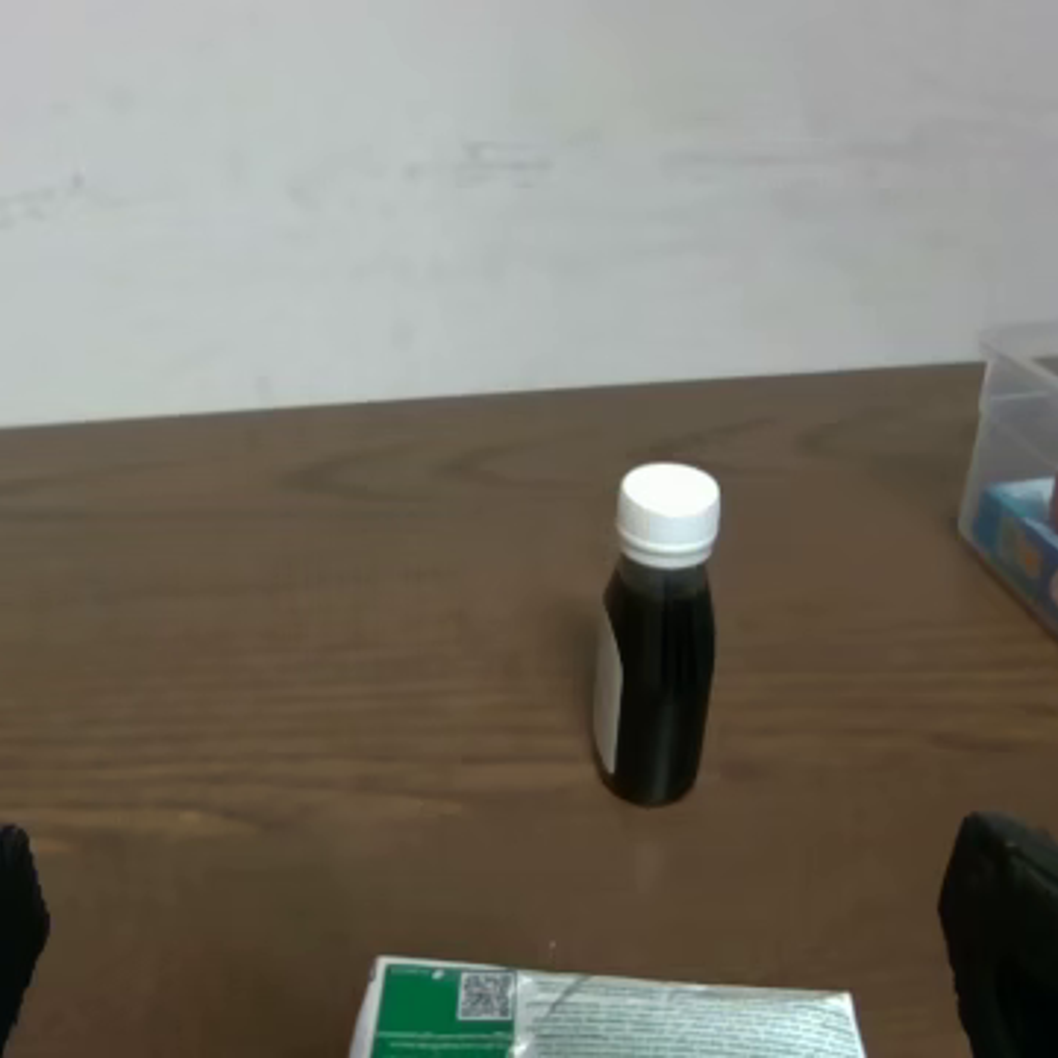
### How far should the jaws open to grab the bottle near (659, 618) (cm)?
Approximately 3.4 centimetres.

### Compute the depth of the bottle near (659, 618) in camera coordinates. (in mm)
Approximately 290 millimetres.

